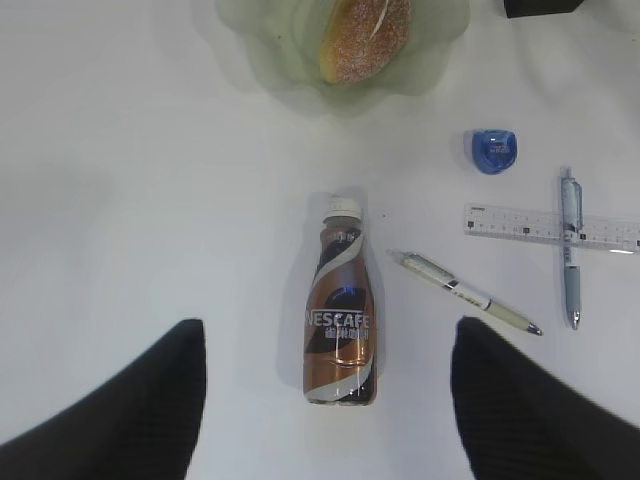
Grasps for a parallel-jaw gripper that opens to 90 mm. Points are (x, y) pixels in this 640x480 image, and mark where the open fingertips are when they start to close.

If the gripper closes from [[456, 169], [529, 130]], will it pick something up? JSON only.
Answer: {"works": true}

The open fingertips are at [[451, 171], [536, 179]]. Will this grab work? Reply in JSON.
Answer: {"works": false, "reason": "slips"}

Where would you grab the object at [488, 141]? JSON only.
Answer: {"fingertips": [[463, 152], [523, 152]]}

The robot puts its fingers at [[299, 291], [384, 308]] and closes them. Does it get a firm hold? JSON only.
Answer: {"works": true}

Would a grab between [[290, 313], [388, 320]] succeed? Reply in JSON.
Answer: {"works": true}

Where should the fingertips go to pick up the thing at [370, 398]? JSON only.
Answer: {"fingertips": [[295, 292], [385, 297]]}

